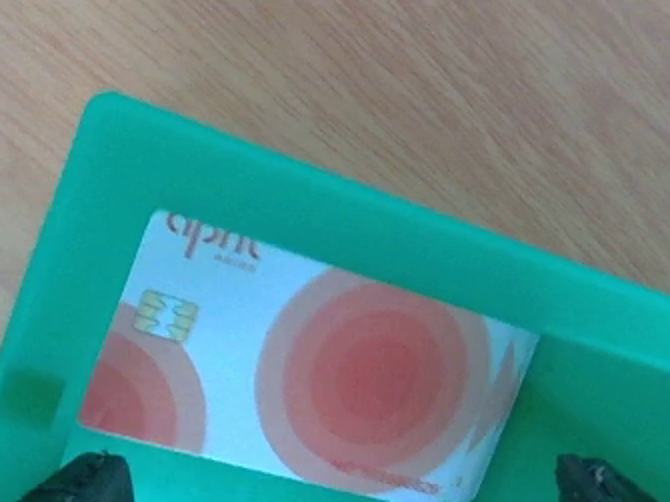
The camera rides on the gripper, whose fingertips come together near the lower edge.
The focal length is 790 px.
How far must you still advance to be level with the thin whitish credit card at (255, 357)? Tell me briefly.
I'd say 2.6 inches.
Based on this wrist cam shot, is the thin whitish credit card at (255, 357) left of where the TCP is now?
Yes.
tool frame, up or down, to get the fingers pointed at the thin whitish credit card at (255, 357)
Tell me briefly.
It's down.
